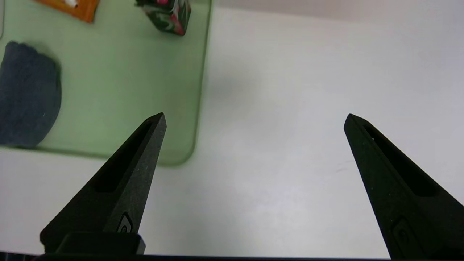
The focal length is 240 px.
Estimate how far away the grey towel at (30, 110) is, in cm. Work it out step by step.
Real span ≈ 12.5 cm
Edge pixels: (30, 47), (30, 147)
Span in pixels = 147 - 47 = 100 px
Distance from the camera = focal length · real span / span in pixels = 240 · 12.5 / 100 = 30.0 cm
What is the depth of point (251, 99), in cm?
32.9
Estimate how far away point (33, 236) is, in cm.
31.3
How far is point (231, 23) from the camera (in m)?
0.333
